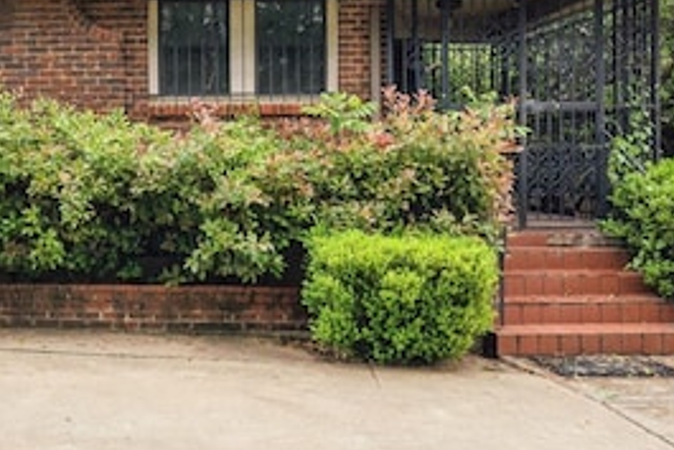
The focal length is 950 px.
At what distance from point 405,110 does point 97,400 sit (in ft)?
11.2

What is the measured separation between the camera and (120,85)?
8610 millimetres

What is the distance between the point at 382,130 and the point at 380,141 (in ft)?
0.62

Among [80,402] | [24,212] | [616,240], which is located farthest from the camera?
[616,240]

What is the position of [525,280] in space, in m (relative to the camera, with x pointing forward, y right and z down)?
(7.70, 1.39, 0.41)

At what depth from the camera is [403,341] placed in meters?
6.09

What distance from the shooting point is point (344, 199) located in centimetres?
690

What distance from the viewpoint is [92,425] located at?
4430mm

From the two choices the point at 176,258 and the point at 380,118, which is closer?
the point at 176,258

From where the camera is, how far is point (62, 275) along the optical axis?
22.5 feet

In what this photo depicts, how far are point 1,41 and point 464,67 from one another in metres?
5.75

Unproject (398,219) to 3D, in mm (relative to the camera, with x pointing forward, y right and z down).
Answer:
(6887, 404, -44)

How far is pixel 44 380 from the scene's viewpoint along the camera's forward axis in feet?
17.0

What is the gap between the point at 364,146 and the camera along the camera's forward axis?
685 centimetres

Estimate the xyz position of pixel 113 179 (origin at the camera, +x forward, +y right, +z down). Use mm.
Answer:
(6499, -1556, -314)

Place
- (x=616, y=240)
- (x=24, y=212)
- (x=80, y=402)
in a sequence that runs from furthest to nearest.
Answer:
(x=616, y=240) > (x=24, y=212) > (x=80, y=402)

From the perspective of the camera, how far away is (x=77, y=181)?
20.6ft

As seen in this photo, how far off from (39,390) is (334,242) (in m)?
2.15

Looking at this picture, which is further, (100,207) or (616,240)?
(616,240)

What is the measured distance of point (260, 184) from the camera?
6.64m

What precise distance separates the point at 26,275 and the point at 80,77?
251 cm

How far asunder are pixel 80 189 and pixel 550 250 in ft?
12.7

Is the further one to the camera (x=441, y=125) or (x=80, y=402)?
(x=441, y=125)
